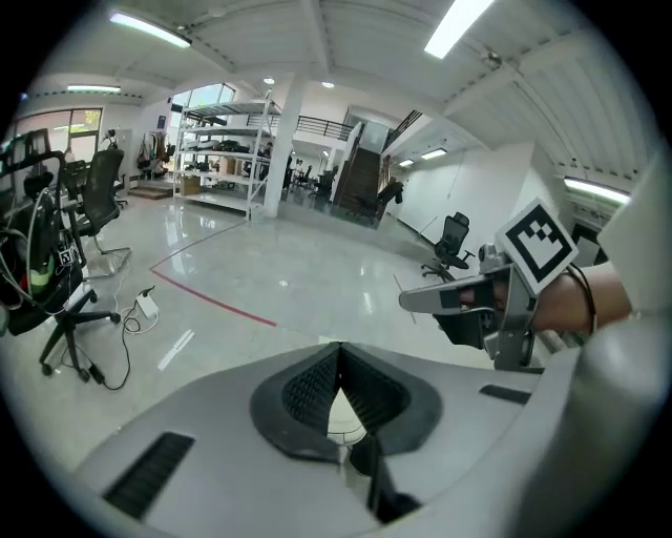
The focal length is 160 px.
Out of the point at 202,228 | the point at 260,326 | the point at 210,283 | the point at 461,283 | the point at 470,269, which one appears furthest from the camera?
the point at 470,269

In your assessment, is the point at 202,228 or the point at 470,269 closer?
the point at 202,228

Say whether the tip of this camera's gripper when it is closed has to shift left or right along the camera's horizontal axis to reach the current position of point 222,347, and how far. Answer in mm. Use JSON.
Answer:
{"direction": "left", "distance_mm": 613}

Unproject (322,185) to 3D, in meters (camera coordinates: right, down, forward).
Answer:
(-0.405, -2.593, 4.602)

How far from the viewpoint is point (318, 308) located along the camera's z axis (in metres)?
1.163

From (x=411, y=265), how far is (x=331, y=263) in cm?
158.1

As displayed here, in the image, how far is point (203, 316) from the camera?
0.779m

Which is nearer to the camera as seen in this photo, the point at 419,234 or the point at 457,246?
the point at 457,246

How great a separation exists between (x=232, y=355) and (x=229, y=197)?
2.984 m

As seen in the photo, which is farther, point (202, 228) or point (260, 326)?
point (202, 228)

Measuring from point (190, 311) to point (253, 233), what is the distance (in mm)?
1395

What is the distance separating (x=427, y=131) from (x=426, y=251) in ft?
8.436

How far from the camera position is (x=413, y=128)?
9.205 feet

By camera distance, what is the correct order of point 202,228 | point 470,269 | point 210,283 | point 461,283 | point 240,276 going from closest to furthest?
point 461,283
point 210,283
point 240,276
point 202,228
point 470,269

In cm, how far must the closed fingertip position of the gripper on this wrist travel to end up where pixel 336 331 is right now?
98.8

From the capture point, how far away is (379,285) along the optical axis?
5.672 ft

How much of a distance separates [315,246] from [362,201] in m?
1.838

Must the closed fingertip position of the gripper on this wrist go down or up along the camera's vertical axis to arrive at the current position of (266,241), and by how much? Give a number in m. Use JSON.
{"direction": "up", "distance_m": 0.392}

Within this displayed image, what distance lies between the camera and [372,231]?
281.2cm

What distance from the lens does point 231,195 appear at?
259.5 cm

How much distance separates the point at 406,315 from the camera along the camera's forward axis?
137.6 centimetres

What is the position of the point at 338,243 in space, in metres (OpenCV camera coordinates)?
(0.044, -0.399, 2.490)

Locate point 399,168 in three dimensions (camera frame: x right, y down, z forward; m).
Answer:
(2.343, -3.675, 5.031)

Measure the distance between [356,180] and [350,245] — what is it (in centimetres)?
424.2

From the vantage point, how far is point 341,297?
135.3cm

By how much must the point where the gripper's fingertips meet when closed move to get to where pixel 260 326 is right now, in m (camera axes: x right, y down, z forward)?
(-0.466, 0.302, 0.773)

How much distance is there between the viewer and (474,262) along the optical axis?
2.147 m
